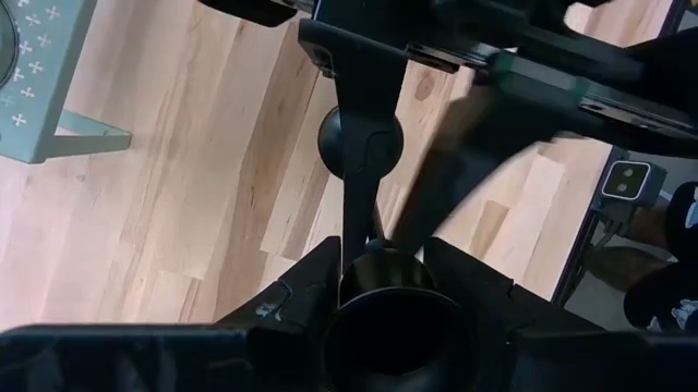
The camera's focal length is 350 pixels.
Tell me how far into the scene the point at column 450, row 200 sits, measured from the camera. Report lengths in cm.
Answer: 11.3
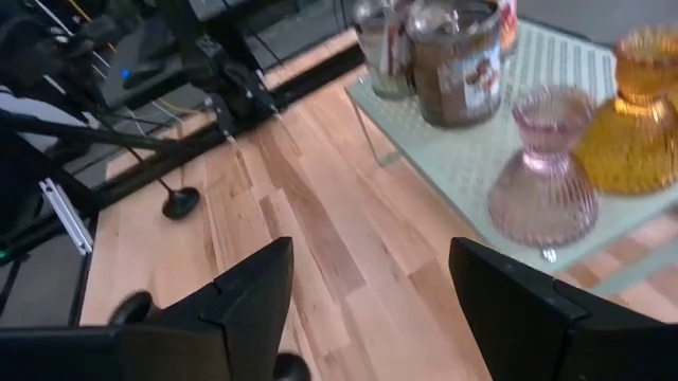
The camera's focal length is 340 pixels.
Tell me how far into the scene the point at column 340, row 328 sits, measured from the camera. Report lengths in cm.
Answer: 37.7
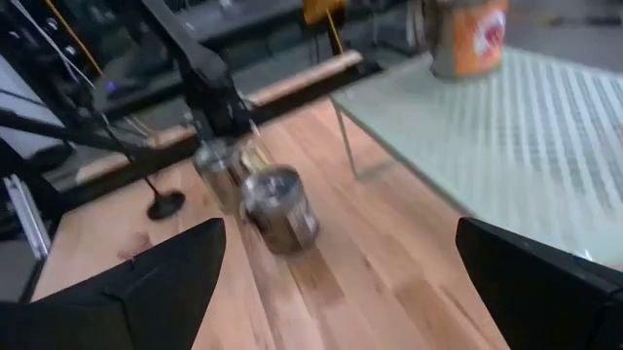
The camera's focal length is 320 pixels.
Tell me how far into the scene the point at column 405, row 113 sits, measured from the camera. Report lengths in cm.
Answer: 34.1
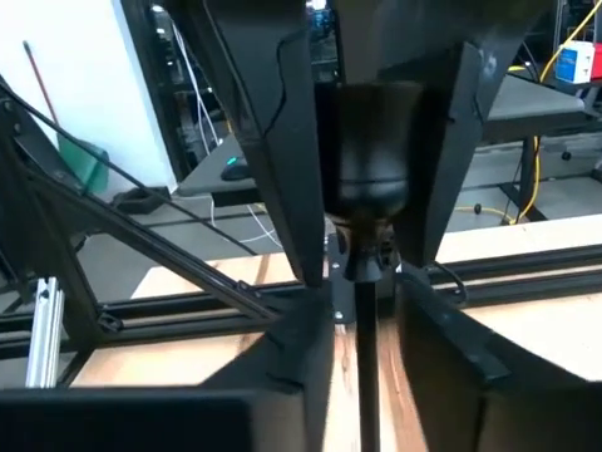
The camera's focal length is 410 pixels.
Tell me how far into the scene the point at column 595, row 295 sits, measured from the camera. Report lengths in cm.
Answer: 45.1
